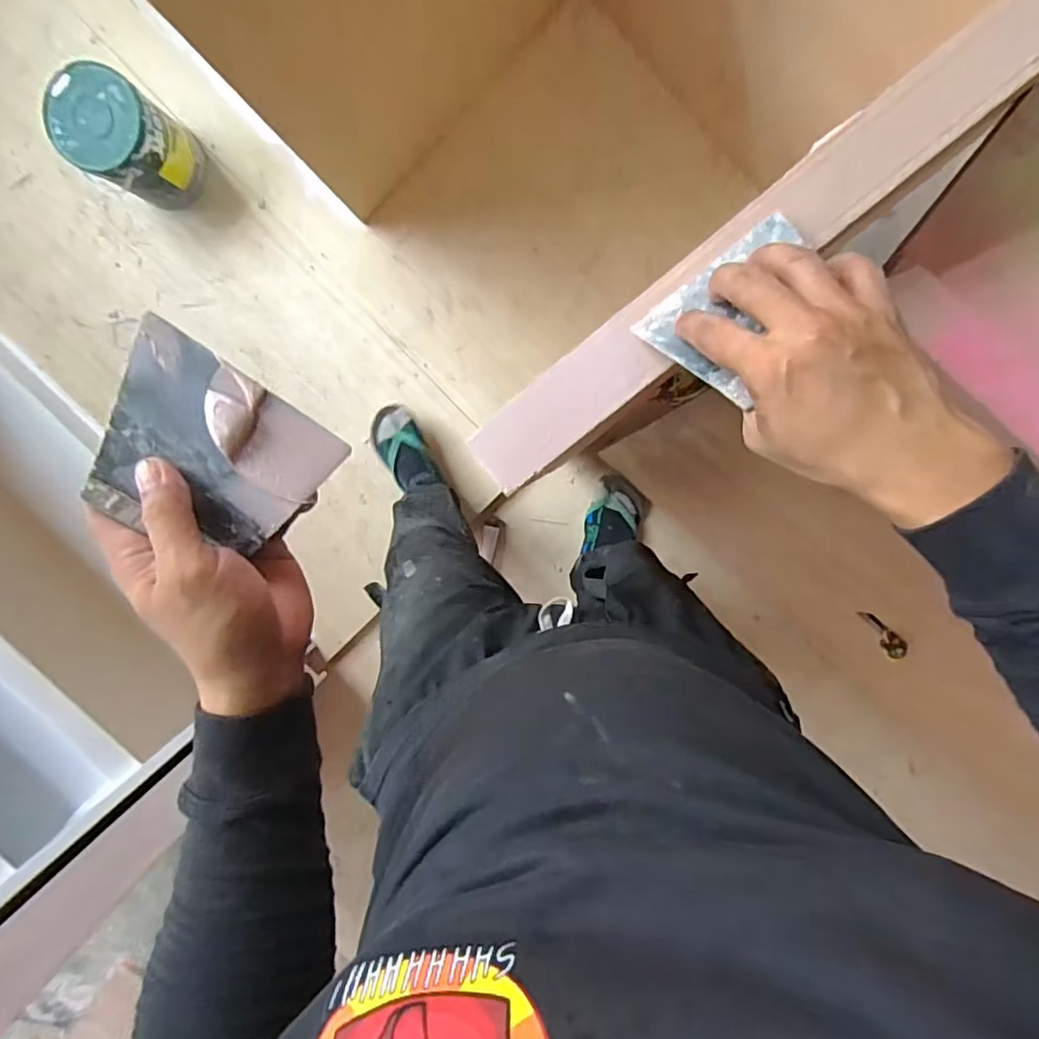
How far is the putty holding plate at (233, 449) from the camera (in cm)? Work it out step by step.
Opposite edges: (123, 375), (314, 504)
Real size ≈ 11.8 cm
Size in the image = sqrt((314 - 123)^2 + (504 - 375)^2) = 230 px
Focal length ≈ 590 px
Distance = focal length * real size / size in the image = 590 * 11.8 / 230 = 30.3 cm
